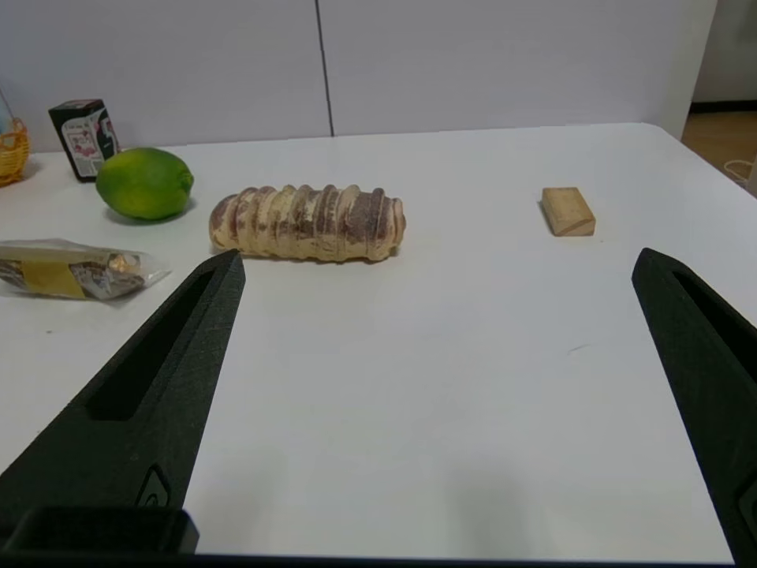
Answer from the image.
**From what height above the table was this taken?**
20.8 cm

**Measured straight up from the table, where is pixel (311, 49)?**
10.2 cm

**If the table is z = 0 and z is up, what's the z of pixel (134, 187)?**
4.0 cm

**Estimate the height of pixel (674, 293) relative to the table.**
14.6 cm

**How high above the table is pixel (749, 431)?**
14.3 cm

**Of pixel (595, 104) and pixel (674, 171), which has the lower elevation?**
Pixel (674, 171)

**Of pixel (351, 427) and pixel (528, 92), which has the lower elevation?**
Pixel (351, 427)

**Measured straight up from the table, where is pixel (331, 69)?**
7.9 cm

